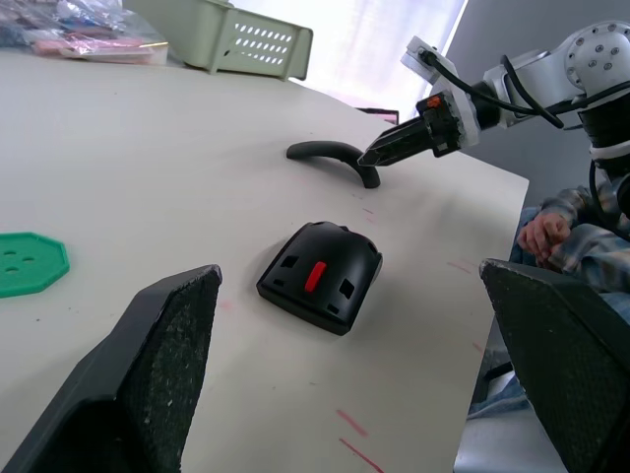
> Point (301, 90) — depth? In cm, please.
Somewhere near 85.1 centimeters.
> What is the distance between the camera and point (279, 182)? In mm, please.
Point (279, 182) sits about 381 millimeters away.
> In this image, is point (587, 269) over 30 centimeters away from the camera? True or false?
True.
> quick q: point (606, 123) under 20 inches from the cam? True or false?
True.
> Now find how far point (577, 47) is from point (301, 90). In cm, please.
Straight line: 60.1 centimeters.
